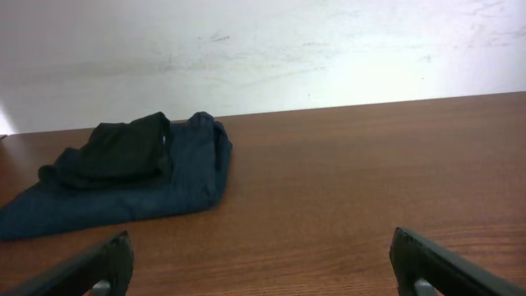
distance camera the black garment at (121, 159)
about 36.9 cm
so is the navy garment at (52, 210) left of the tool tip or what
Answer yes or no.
yes
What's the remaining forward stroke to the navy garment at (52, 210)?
about 18.3 cm
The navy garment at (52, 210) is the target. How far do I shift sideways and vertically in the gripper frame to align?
left by 25.6 cm and down by 13.5 cm
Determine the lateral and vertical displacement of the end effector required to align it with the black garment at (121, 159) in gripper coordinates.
left by 19.8 cm and down by 10.5 cm
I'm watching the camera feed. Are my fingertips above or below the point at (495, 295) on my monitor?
above
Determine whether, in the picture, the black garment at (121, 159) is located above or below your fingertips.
above
